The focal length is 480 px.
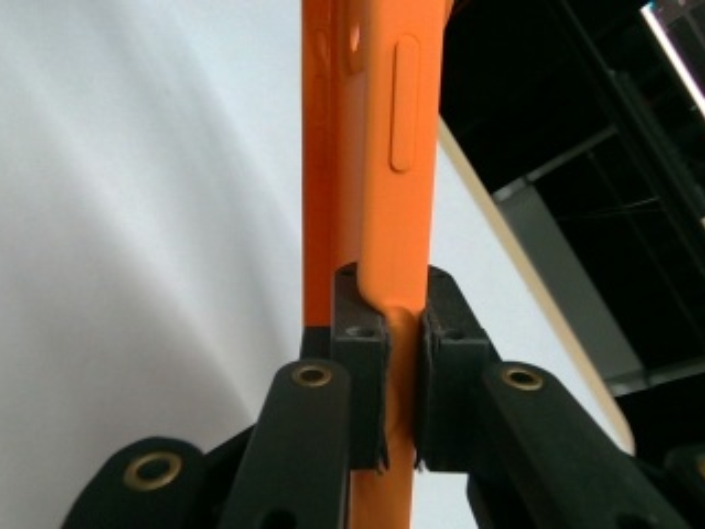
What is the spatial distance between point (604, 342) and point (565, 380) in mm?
1397

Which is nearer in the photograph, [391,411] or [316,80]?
[391,411]

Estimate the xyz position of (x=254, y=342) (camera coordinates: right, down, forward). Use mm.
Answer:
(-38, 30, 185)

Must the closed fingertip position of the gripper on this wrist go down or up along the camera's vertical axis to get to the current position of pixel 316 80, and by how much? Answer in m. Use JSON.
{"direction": "up", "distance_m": 0.052}

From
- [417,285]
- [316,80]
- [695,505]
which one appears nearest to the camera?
[695,505]

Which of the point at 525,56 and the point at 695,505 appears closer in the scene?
the point at 695,505

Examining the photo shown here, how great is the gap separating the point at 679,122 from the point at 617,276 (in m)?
0.483

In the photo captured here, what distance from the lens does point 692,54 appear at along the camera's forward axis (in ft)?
3.670

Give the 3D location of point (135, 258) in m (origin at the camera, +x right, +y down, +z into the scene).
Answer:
(-0.076, -0.002, 0.165)

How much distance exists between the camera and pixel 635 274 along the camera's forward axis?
1.472m

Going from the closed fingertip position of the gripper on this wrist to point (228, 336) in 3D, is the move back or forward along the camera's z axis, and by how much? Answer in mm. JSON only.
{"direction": "forward", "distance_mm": 65}

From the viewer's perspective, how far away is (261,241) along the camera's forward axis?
21.0 cm

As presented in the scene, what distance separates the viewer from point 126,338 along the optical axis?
151 mm

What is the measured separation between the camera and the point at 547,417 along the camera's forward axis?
61 mm

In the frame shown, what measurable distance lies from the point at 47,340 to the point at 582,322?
1.710 m

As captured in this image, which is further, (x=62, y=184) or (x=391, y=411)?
(x=62, y=184)

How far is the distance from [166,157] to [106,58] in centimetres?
4.8

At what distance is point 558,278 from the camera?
1.615 metres

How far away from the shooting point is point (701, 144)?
3.979 feet

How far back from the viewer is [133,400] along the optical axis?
14.5 centimetres

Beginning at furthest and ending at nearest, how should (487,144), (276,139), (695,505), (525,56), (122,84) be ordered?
(487,144), (525,56), (276,139), (122,84), (695,505)

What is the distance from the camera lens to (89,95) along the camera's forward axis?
180mm

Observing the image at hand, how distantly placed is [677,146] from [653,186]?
0.464 metres

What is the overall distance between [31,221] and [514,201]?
1.627 m

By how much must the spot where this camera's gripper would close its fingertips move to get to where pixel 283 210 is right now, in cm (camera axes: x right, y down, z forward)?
(-4.0, -3.2, 11.7)

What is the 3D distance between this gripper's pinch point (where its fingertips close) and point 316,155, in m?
0.041

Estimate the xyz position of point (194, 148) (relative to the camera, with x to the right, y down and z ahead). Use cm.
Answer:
(-6.9, -5.0, 20.6)
